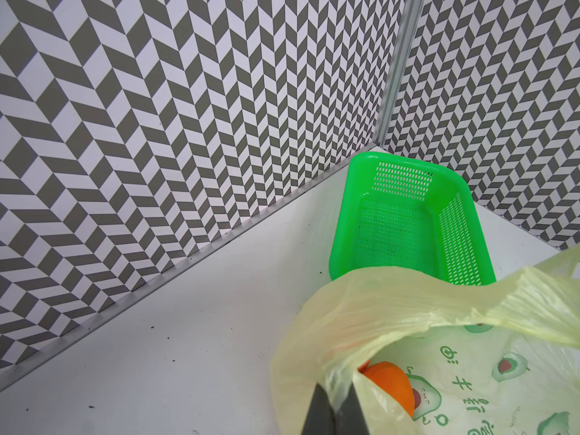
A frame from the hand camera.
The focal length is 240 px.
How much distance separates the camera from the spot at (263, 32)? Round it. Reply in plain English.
The spot at (263, 32) lies at roughly 37 centimeters from the camera.
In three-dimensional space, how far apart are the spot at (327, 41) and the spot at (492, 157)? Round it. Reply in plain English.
The segment joining the spot at (327, 41) and the spot at (492, 157) has a length of 48 centimeters.
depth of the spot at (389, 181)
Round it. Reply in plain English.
In camera coordinates, the spot at (389, 181) has a depth of 55 centimeters.
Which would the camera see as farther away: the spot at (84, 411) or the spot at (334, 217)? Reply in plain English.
Of the spot at (84, 411) and the spot at (334, 217), the camera is farther from the spot at (334, 217).
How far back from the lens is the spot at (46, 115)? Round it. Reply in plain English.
From the viewpoint of this photo, the spot at (46, 115) is 28 centimeters away.
